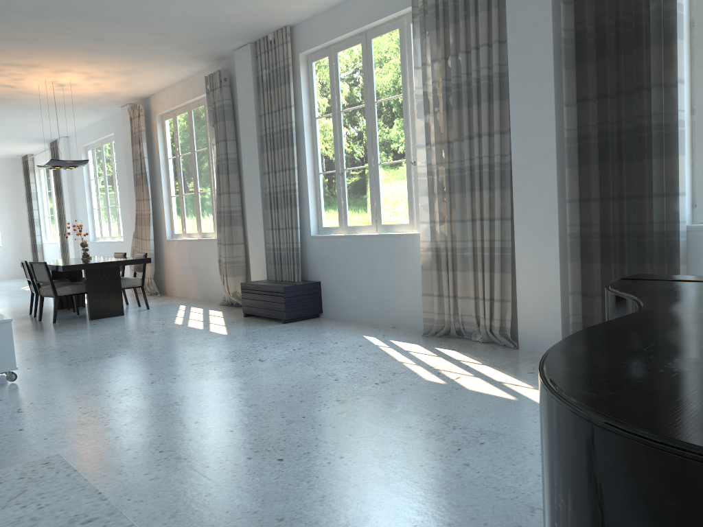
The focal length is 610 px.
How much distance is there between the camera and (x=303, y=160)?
681 cm

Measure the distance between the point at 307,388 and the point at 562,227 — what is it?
2.15 m

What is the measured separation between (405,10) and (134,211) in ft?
22.1

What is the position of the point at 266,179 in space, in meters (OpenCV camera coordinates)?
(-1.01, -1.09, 7.22)

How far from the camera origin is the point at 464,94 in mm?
4901

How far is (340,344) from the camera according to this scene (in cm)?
530

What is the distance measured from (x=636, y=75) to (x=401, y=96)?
234 cm

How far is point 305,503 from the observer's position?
2.37m

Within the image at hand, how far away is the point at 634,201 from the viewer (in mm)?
4027

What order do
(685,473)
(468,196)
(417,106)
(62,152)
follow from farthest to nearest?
(62,152) > (417,106) > (468,196) > (685,473)

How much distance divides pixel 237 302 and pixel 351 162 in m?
2.78

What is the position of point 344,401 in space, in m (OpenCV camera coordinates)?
(-0.04, 0.78, 3.65)

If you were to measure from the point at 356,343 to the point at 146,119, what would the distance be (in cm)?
660

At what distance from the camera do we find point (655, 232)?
3831mm

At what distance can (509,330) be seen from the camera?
15.5 ft

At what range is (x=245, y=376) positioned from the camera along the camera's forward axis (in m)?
4.40

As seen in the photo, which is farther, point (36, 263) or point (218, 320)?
point (36, 263)

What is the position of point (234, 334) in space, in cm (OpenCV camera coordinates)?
(-117, 64, 611)

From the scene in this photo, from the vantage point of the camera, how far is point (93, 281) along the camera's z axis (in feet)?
25.3

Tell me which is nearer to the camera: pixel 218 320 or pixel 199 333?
pixel 199 333

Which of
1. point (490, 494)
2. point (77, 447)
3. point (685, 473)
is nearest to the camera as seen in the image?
point (685, 473)

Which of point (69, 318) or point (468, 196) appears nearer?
point (468, 196)

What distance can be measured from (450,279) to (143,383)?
2.59 metres
